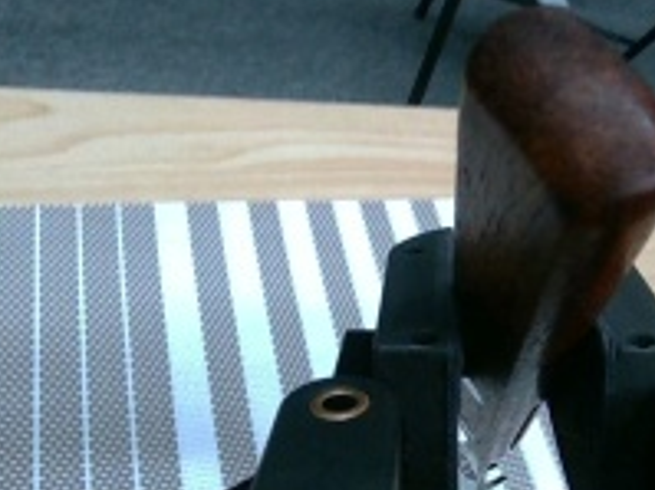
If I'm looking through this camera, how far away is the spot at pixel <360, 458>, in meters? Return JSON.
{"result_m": 0.064}
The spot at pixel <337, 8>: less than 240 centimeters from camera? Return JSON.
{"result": true}
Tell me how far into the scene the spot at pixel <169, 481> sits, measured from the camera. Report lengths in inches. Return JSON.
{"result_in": 8.3}
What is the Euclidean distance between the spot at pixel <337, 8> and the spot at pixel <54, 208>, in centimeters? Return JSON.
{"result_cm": 118.9}
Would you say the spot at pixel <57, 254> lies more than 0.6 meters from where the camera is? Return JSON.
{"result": false}
